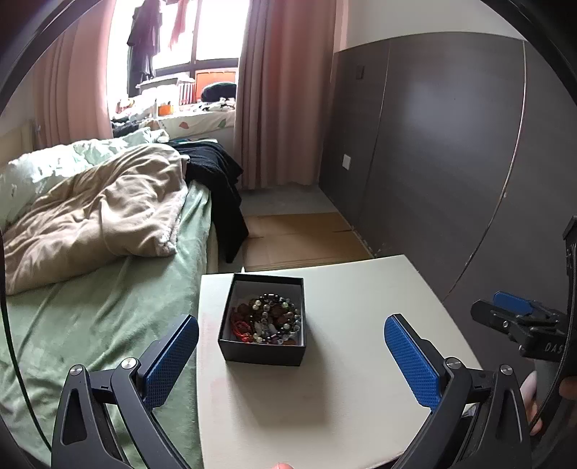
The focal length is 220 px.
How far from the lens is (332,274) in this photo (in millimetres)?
414

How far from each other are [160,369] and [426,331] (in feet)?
1.267

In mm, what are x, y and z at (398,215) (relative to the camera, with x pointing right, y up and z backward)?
(499, 164, -927)

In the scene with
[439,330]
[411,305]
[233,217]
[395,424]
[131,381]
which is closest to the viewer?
[131,381]

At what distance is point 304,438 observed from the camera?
0.190m

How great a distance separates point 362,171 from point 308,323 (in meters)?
1.085

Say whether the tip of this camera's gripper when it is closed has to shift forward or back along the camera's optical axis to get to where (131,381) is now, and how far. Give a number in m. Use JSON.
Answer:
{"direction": "back", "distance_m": 0.079}

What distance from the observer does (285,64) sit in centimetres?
109.2

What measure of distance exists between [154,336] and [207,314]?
94 mm

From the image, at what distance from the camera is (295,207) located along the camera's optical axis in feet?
5.040

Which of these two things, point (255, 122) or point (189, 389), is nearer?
point (189, 389)

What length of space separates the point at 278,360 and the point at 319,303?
0.131 m

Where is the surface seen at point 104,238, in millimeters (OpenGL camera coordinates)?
(-376, 26, -331)

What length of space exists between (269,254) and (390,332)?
1045 millimetres

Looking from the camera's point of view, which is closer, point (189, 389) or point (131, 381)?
point (131, 381)

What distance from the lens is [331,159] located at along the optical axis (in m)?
1.539

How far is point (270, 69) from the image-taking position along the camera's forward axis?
1099 millimetres

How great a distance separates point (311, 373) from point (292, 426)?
0.079 meters

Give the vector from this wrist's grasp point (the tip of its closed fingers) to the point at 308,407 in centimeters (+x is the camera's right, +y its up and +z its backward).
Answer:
(2.3, -15.8, -9.3)

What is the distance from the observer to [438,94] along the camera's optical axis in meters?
0.537

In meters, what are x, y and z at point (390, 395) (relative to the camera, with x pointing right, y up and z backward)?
(0.136, -0.197, -0.232)

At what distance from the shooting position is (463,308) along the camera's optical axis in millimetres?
588

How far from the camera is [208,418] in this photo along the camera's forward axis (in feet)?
0.644

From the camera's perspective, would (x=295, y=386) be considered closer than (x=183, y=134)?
Yes

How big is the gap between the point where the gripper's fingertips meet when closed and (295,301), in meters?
0.207

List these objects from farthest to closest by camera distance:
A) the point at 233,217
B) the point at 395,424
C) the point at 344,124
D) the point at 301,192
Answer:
1. the point at 301,192
2. the point at 344,124
3. the point at 233,217
4. the point at 395,424

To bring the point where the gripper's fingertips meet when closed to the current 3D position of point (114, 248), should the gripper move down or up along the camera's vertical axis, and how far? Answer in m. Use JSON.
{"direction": "up", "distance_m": 0.039}
